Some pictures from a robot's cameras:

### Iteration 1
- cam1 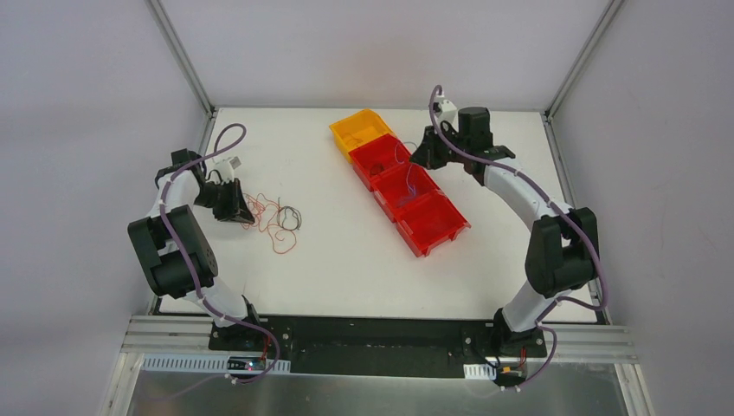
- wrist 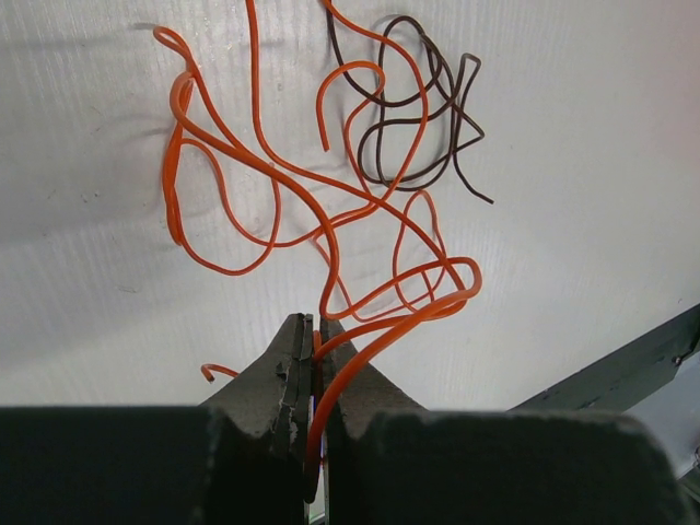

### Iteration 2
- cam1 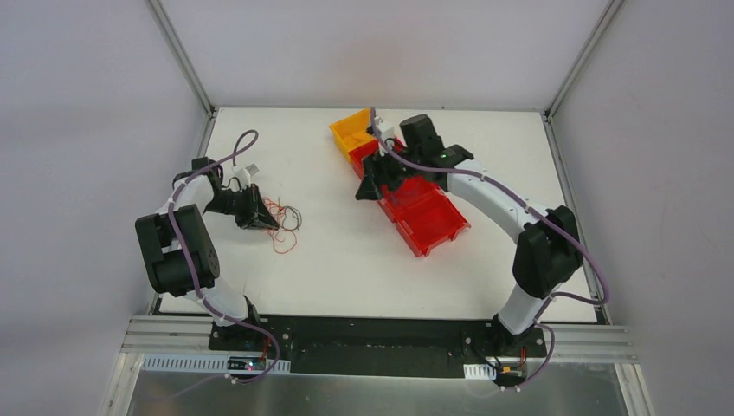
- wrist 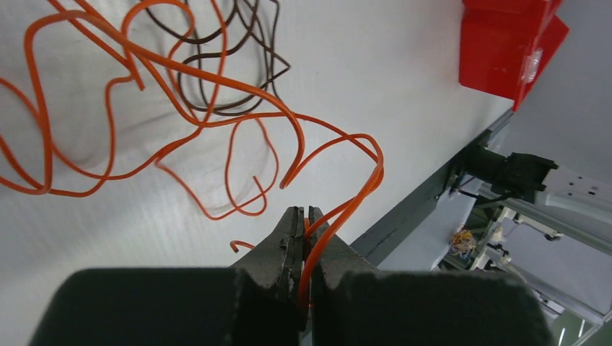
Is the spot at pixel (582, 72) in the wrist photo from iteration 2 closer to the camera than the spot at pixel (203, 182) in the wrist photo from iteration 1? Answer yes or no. no
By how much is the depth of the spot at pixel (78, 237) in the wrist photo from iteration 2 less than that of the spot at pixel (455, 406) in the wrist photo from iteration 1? 20.7 centimeters
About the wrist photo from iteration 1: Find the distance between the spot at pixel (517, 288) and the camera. about 31.9 centimeters
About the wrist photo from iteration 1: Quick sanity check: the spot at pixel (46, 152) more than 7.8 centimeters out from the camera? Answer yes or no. yes
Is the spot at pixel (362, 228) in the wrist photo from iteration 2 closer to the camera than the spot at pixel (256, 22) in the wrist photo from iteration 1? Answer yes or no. no
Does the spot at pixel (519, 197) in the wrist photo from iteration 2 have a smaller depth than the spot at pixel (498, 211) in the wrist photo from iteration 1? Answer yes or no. no
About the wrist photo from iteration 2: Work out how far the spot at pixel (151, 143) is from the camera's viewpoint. about 15.0 centimeters
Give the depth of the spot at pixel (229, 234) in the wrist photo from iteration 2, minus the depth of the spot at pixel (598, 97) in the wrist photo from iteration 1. -5.0 centimeters
